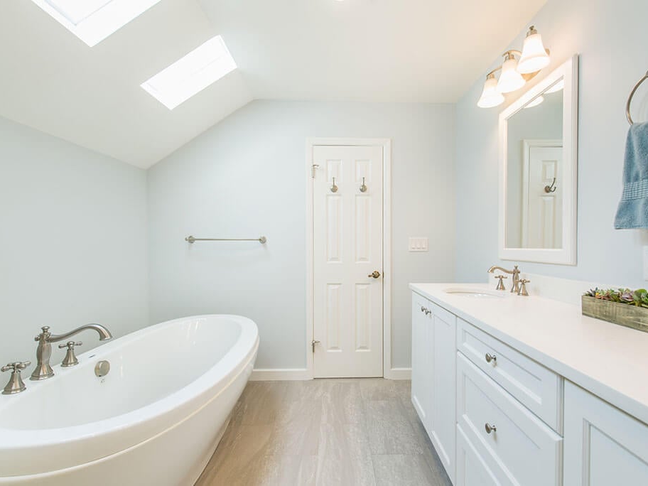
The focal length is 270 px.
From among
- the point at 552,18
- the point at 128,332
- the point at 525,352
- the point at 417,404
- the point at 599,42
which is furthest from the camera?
the point at 128,332

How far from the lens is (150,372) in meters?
1.77

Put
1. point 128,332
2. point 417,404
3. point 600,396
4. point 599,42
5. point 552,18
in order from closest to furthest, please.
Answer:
point 600,396
point 599,42
point 552,18
point 417,404
point 128,332

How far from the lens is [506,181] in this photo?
5.19 ft

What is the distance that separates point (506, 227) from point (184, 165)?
2.45 metres

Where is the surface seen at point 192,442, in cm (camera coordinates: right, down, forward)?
(-52, 79, 110)

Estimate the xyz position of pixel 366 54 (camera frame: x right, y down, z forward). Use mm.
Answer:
(284, -1225, 1728)

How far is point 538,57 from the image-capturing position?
1191 mm

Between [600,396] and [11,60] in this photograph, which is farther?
[11,60]

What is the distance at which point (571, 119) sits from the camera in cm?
111

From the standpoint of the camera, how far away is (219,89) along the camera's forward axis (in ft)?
6.44

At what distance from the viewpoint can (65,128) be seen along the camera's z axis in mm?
1550

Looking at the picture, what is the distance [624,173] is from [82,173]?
104 inches

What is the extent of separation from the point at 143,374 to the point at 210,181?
146 centimetres

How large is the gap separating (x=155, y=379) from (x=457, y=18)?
2791 mm

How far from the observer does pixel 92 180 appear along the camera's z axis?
1.80 metres

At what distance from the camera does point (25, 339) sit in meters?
1.38

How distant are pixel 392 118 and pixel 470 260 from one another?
1349 millimetres

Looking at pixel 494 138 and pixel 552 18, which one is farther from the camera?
pixel 494 138

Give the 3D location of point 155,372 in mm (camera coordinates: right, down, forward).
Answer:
(-1080, 839, 1801)

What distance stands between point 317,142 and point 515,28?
1.45 metres

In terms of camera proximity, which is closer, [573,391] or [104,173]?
[573,391]

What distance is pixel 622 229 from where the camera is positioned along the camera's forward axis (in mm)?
924
